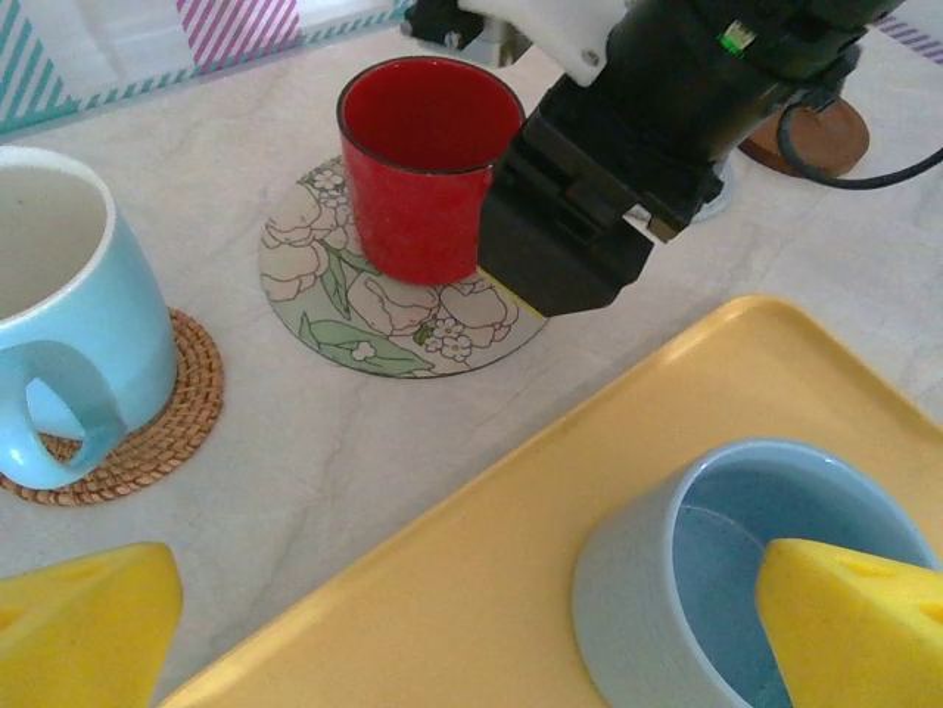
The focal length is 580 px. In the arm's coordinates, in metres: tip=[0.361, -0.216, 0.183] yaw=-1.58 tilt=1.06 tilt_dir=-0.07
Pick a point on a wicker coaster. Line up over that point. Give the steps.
Wicker coaster: pixel (183, 413)
Going straight down, the gripper lands at: (428, 679)
Gap right in the picture ~ -0.117 m
Gap up in the picture ~ 0.109 m
Picture right, in the arm's axes = (cos(yaw), sin(yaw)) = (cos(-1.58), sin(-1.58)) = (-0.009, -1.000)
Picture up, in the arm's axes = (-sin(yaw), cos(yaw)) = (1.000, -0.009)
Move = gap right * picture right + gap up * picture up = -0.117 * (-0.009, -1.000) + 0.109 * (1.000, -0.009) = (0.110, 0.116) m
Target = tip + move = (0.361, -0.216) + (0.110, 0.116) = (0.471, -0.100) m
Length of the move = sqrt(0.110**2 + 0.116**2) = 0.160 m
Already lined up (within 0.02 m)? 0.160 >= 0.02, so no
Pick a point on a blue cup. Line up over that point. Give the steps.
Blue cup: pixel (654, 583)
Going straight down, the gripper lands at: (428, 679)
Gap right in the picture ~ 0.065 m
Gap up in the picture ~ 0.018 m
Picture right, in the arm's axes = (cos(yaw), sin(yaw)) = (cos(-1.58), sin(-1.58)) = (-0.009, -1.000)
Picture up, in the arm's axes = (-sin(yaw), cos(yaw)) = (1.000, -0.009)
Move = gap right * picture right + gap up * picture up = 0.065 * (-0.009, -1.000) + 0.018 * (1.000, -0.009) = (0.017, -0.065) m
Target = tip + move = (0.361, -0.216) + (0.017, -0.065) = (0.378, -0.281) m
Length of the move = sqrt(0.017**2 + (-0.065)**2) = 0.067 m
Already lined up (within 0.02 m)? 0.067 >= 0.02, so no
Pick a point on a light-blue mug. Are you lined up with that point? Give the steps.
Light-blue mug: pixel (59, 295)
Going straight down, the gripper lands at: (428, 679)
Gap right in the picture ~ -0.119 m
Gap up in the picture ~ 0.092 m
Picture right, in the arm's axes = (cos(yaw), sin(yaw)) = (cos(-1.58), sin(-1.58)) = (-0.009, -1.000)
Picture up, in the arm's axes = (-sin(yaw), cos(yaw)) = (1.000, -0.009)
Move = gap right * picture right + gap up * picture up = -0.119 * (-0.009, -1.000) + 0.092 * (1.000, -0.009) = (0.093, 0.118) m
Target = tip + move = (0.361, -0.216) + (0.093, 0.118) = (0.454, -0.098) m
Length of the move = sqrt(0.093**2 + 0.118**2) = 0.150 m
Lined up (within 0.02 m)? 0.150 >= 0.02, so no
